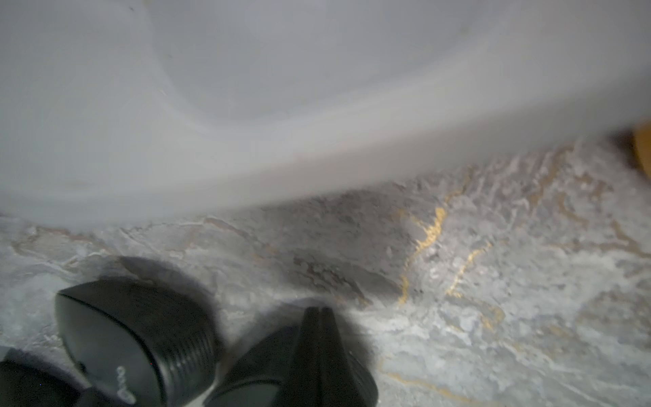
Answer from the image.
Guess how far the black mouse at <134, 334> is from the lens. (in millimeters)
Maybe 100 millimeters.
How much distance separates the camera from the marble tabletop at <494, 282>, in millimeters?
The marble tabletop at <494, 282> sits about 95 millimeters away.
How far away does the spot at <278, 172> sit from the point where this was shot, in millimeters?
100 millimeters.
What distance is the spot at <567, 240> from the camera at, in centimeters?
8.7 centimeters or so.
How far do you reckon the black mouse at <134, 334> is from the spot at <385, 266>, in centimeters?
Somewhere around 11.4 centimeters.
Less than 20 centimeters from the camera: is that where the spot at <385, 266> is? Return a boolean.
True
